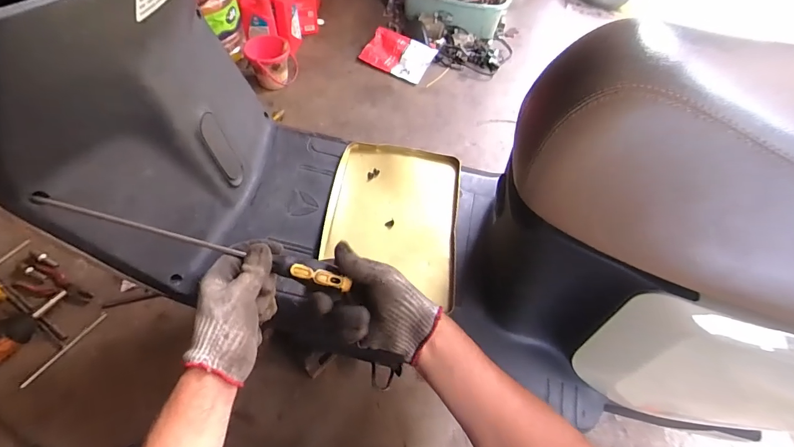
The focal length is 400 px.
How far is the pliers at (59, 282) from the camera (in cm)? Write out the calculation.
Opposite edges: (24, 265), (93, 295)
Actual size across the line of sight ≈ 18.6 cm
Apparent size = √((93 − 24)² + (295 − 265)²) = 75 px
Depth = focal length × actual size ÷ apparent size = 400 × 18.6 ÷ 75 = 99.2 cm
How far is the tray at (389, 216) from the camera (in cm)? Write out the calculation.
Opposite edges: (448, 156), (448, 312)
Actual size across the line of sight ≈ 25.7 cm
Apparent size = 312 − 156 = 156 px
Depth = focal length × actual size ÷ apparent size = 400 × 25.7 ÷ 156 = 65.9 cm
